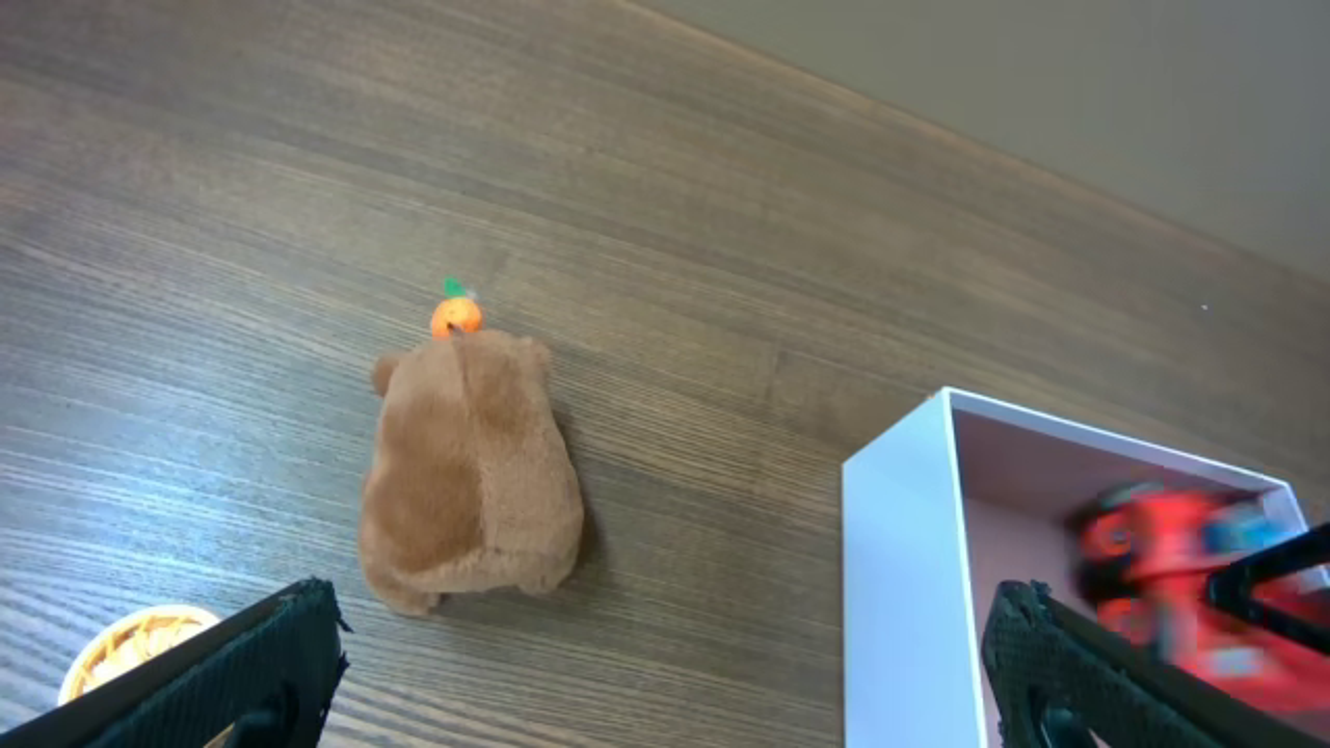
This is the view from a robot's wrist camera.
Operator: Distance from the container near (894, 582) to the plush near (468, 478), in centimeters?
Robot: About 18.8 centimeters
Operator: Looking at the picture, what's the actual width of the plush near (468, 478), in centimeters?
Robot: About 6.9 centimeters
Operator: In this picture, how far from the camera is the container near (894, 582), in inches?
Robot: About 11.5 inches
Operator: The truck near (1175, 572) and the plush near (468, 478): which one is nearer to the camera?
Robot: The plush
